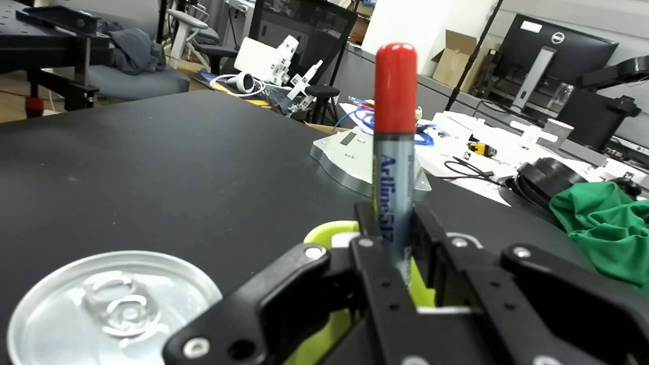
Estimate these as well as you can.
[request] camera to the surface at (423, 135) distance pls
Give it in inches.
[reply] about 42.0 inches
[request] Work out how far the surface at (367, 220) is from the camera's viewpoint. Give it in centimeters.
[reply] about 14.7 centimeters
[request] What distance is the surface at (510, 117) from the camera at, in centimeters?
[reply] about 202.9 centimeters
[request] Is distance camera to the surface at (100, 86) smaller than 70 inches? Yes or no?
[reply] yes
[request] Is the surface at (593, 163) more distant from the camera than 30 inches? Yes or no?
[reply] yes
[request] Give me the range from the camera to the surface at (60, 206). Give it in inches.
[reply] about 11.3 inches
